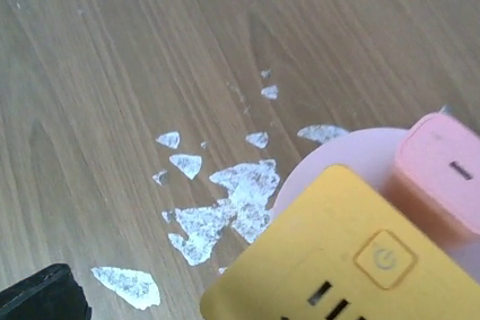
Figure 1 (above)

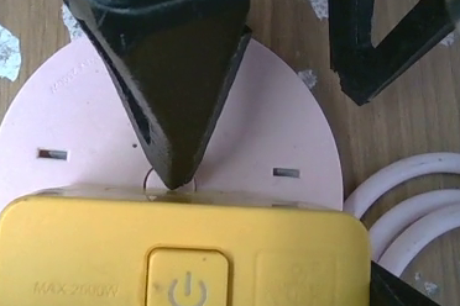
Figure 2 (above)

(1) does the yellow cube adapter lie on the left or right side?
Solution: left
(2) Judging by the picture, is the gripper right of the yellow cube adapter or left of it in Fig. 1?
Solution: left
